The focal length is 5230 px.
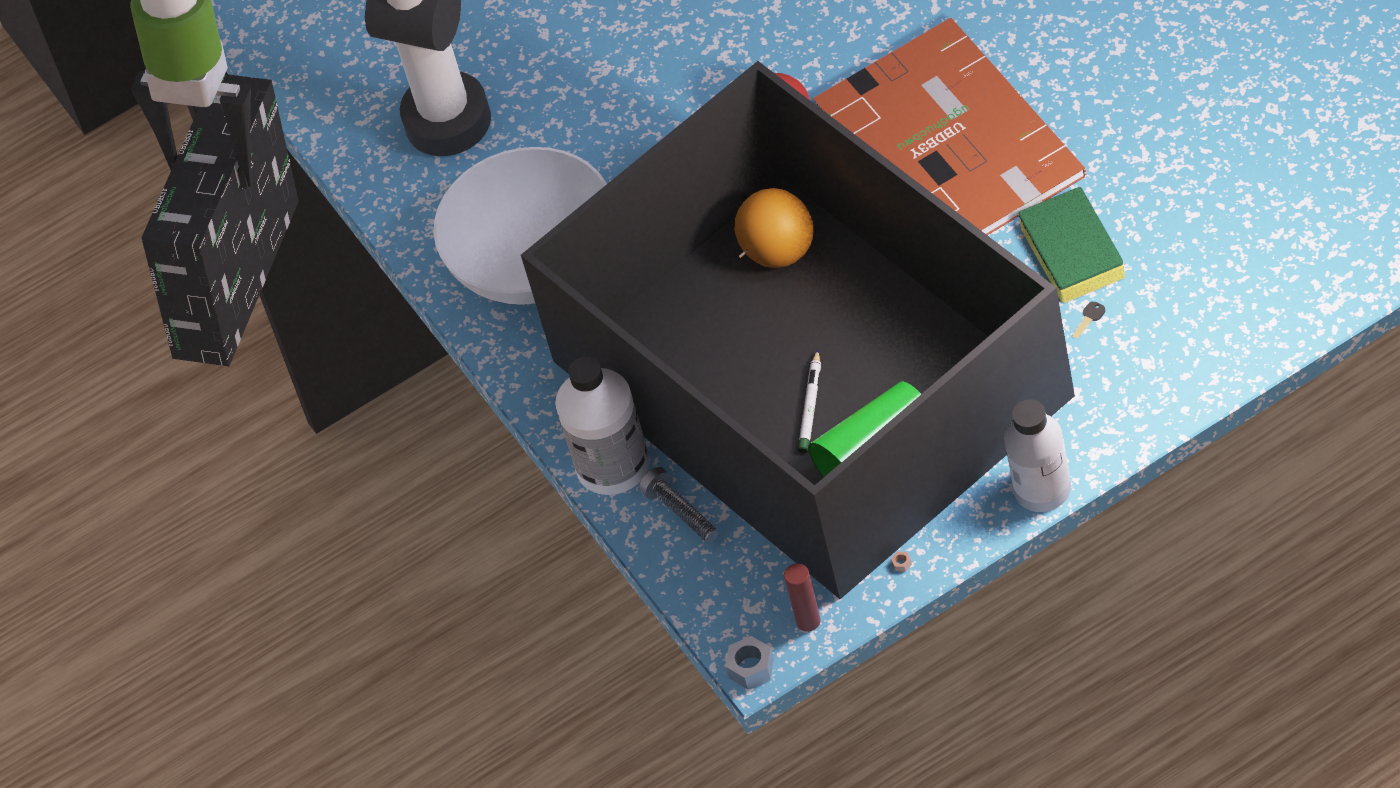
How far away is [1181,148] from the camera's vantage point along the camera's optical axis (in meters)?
4.97

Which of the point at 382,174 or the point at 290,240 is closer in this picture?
the point at 382,174

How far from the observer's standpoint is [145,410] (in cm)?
604.8

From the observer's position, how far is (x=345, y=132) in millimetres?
5148

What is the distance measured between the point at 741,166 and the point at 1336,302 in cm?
57.9

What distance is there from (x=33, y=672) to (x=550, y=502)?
2.000 ft

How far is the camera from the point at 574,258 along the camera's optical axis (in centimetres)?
486.0

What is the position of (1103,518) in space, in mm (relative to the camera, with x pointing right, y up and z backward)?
(444, -137, -5754)

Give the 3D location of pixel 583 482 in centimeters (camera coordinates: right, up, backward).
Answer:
(-10.8, -8.2, -485.1)

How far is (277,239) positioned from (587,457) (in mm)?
347

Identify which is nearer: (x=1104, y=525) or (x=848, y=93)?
(x=848, y=93)

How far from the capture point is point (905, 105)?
16.537ft

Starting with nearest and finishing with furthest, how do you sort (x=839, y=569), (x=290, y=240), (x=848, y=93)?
(x=839, y=569)
(x=848, y=93)
(x=290, y=240)

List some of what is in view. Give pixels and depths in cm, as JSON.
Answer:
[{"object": "bottle", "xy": [601, 428], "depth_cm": 476.2}, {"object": "key", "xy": [1089, 317], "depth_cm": 487.4}]

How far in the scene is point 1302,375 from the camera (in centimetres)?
481.8

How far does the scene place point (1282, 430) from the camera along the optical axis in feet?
18.98

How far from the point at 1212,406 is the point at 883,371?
1.019 feet

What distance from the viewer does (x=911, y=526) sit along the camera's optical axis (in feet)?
15.60
